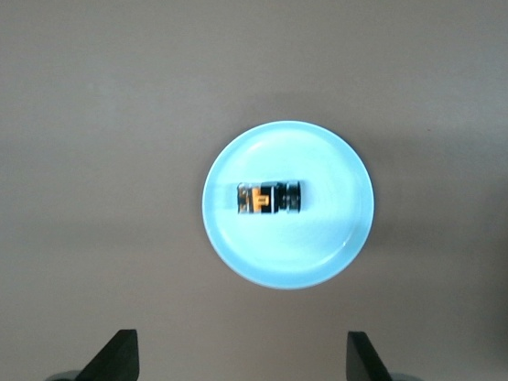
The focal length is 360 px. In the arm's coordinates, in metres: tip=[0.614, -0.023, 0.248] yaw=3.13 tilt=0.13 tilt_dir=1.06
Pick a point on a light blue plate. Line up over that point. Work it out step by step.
Light blue plate: pixel (283, 249)
Going straight down, the gripper lands at: (268, 228)
Error right in the image ~ 0.016 m
Error up in the image ~ -0.027 m
Image right, in the arm's axes = (cos(yaw), sin(yaw)) = (cos(3.13), sin(3.13)) = (-1.000, 0.012)
Image up, in the arm's axes = (-sin(yaw), cos(yaw)) = (-0.012, -1.000)
Move = error right * image right + error up * image up = 0.016 * (-1.000, 0.012) + (-0.027) * (-0.012, -1.000) = (-0.016, 0.027) m
New position = tip + move = (0.614, -0.023) + (-0.016, 0.027) = (0.598, 0.004) m
Length of the move = sqrt((-0.016)**2 + 0.027**2) = 0.031 m
Already lined up (within 0.02 m)? 0.031 >= 0.02, so no
